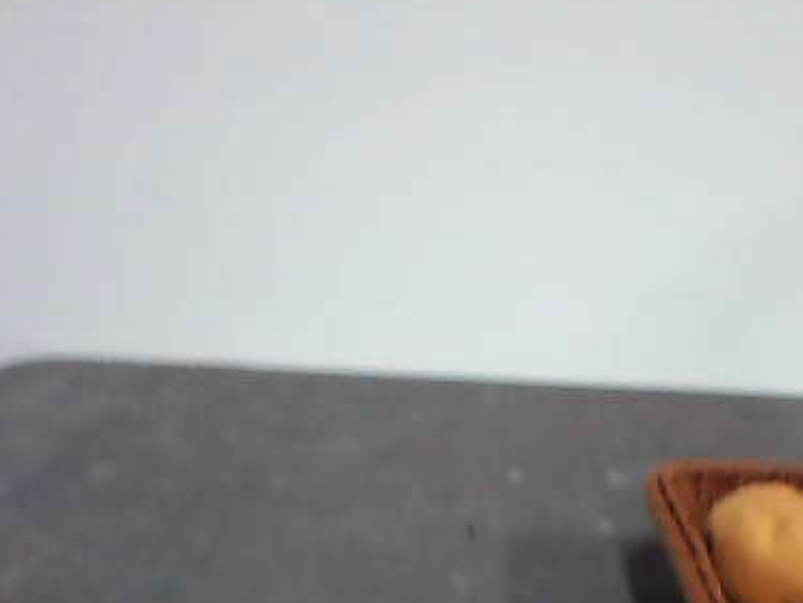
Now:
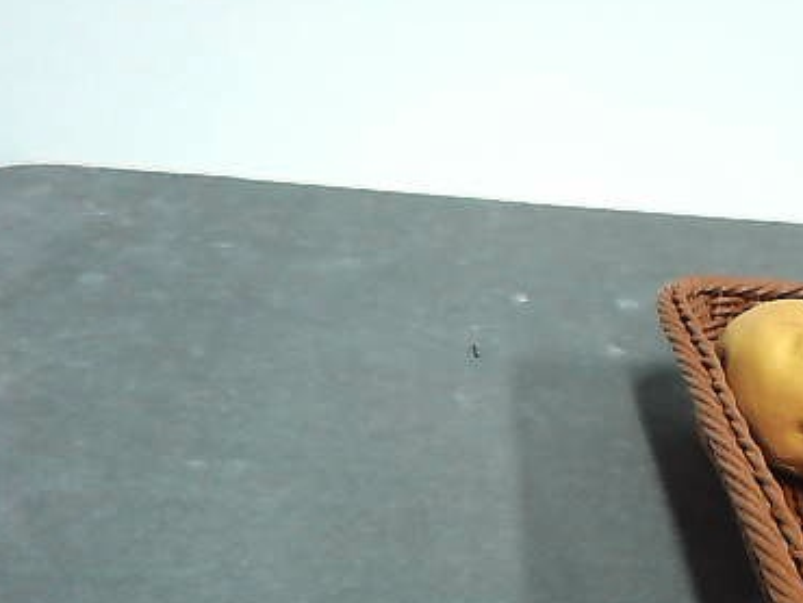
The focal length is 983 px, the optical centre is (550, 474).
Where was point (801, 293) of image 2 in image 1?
[782, 475]
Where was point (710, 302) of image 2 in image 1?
[695, 488]
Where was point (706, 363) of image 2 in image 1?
[692, 547]
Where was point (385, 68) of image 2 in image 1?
[385, 264]
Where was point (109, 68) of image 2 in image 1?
[127, 269]
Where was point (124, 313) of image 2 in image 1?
[133, 503]
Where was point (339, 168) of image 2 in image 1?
[341, 354]
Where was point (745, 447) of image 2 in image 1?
out of view
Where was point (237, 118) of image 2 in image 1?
[246, 311]
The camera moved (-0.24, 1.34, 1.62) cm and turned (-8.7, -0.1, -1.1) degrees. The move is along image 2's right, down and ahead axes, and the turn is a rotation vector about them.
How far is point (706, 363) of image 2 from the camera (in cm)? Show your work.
Match in image 1: (692, 547)
Lens distortion: small
With the camera's turn undone = (692, 547) rotated by (8.7, 0.1, 1.1) degrees = (694, 400)
Shift in y = 400 - 363 = 37 px
Pixels from centre = 400 - 474 = -74 px
Depth = (focal length * move down - pixels from centre * move ahead) / shift = (983 * 1.34 - (-74) * 1.62) / 37 = (1317.22 - (-119.88)) / 37 = 1437.1 / 37 = 38.8 cm
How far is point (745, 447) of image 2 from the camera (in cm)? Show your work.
Match in image 1: out of view, so can't triangulate
Depth ~ 32.4 cm
